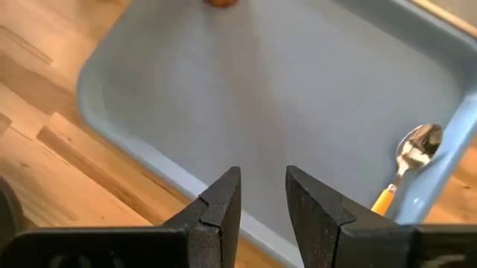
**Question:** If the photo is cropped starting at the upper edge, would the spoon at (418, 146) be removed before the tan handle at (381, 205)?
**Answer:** yes

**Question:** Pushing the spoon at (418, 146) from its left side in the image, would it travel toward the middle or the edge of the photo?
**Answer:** the edge

